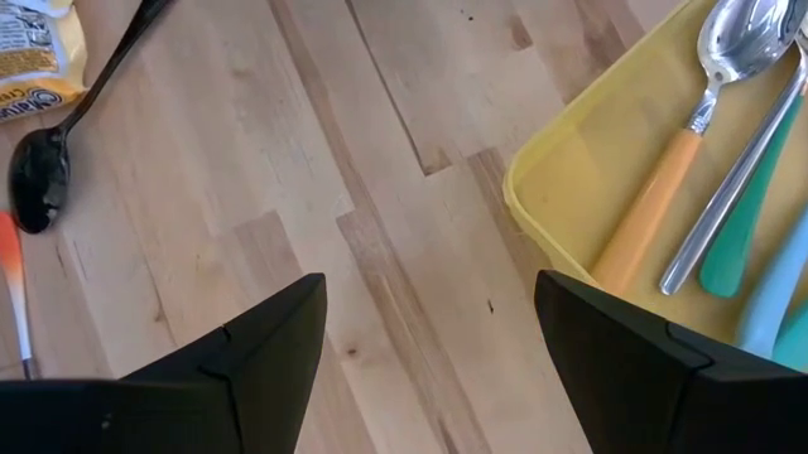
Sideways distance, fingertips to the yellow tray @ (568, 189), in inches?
3.2 in to the right.
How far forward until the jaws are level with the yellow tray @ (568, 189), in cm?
12.3 cm.
